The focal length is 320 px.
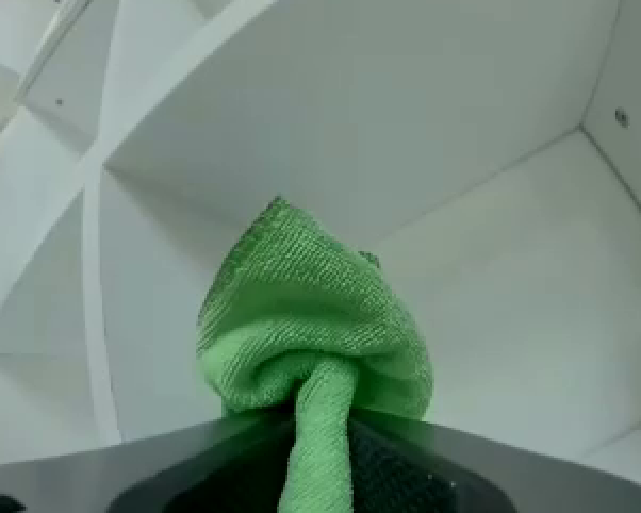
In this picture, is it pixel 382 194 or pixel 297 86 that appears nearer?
pixel 297 86

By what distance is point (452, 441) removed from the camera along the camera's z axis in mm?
73

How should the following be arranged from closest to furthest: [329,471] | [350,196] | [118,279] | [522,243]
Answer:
[329,471]
[118,279]
[350,196]
[522,243]

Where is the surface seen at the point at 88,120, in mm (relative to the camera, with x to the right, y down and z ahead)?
(-422, -246, 487)

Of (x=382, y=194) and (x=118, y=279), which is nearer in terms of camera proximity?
(x=118, y=279)

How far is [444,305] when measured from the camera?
0.28 meters

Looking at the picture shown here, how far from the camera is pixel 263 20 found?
0.10 metres

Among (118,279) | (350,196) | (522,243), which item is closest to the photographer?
(118,279)

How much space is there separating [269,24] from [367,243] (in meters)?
0.23

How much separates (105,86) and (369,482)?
0.24 m

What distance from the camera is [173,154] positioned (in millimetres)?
139

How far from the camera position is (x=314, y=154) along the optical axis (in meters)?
0.17

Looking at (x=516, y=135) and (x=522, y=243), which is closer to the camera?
(x=516, y=135)

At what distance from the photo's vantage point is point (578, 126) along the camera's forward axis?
0.800ft

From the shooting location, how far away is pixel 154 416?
10.2 cm

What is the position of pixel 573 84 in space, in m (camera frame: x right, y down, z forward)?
(0.186, -0.127, 0.183)

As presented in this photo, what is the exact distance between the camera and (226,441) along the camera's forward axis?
77mm

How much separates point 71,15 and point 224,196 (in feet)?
1.51

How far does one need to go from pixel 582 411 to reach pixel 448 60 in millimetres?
283

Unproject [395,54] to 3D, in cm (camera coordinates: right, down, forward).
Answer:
(3.4, -9.2, 13.0)

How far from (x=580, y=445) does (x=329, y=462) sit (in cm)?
25.9

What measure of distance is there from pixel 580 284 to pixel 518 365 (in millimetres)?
88

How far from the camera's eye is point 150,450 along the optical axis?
0.07 metres
